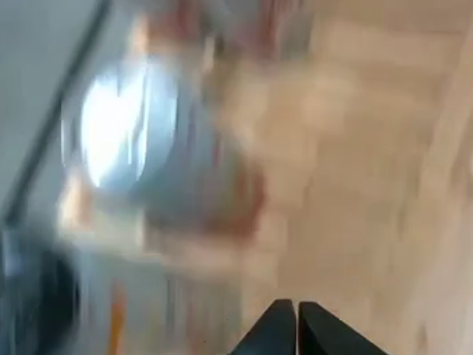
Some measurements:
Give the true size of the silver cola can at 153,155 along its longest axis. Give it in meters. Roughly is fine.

I make the silver cola can at 153,155 about 0.10 meters.

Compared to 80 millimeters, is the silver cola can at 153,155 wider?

Nope

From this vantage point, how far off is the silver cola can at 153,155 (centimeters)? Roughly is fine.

Around 18 centimeters.

